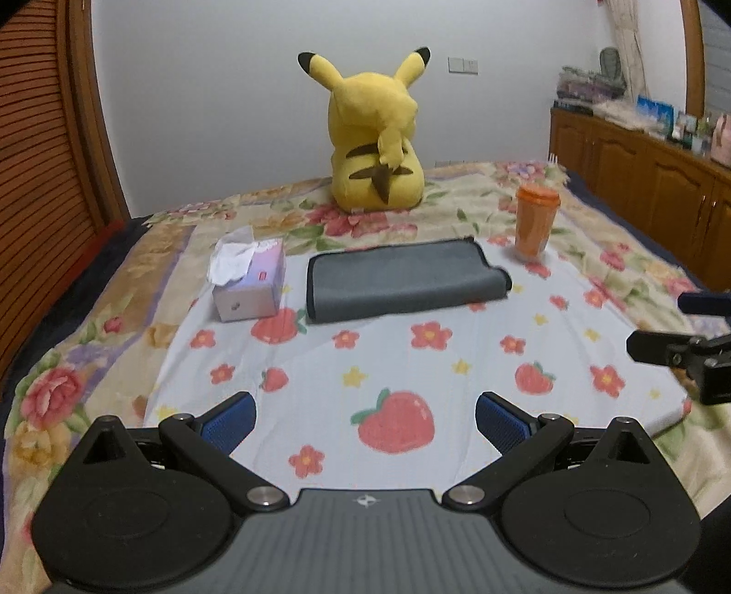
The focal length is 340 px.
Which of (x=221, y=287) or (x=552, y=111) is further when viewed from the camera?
(x=552, y=111)

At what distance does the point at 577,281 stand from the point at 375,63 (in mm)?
1499

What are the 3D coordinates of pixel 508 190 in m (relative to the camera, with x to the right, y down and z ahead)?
(0.429, -0.327, 0.934)

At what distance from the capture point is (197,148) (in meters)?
1.523

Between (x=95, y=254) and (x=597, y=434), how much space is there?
94.8cm

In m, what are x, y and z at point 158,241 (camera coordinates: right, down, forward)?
(-0.520, -0.147, 0.738)

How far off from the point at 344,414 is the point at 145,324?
39.8cm

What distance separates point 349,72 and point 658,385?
68.28 inches

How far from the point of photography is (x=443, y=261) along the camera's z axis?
1.823ft

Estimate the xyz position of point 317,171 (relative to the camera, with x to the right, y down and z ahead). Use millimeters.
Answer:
(-251, -664, 1715)

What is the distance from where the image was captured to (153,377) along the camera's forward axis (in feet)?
1.313

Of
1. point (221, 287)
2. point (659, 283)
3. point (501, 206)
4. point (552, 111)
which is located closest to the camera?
point (221, 287)

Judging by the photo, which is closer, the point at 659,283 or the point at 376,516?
the point at 376,516

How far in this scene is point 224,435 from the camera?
10.8 cm

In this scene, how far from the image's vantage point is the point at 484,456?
0.918 ft

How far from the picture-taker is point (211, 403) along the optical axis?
1.138 ft

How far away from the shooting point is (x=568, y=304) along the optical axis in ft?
1.503

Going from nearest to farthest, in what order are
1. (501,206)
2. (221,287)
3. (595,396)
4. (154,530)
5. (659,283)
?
(154,530) < (595,396) < (221,287) < (659,283) < (501,206)

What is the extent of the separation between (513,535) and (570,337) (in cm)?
43.5

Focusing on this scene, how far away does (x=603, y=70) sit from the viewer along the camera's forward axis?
1.369 metres

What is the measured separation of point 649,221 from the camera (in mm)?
1087

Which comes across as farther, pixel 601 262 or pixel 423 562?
pixel 601 262

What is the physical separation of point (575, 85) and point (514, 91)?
14.39 inches
